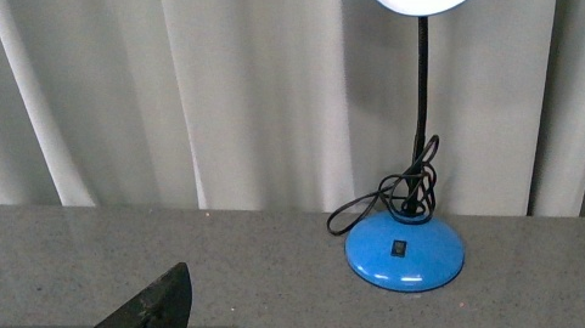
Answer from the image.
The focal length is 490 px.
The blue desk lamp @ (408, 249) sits 439 millimeters from the gripper's fingertips.
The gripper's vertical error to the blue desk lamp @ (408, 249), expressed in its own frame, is 272 millimeters down.
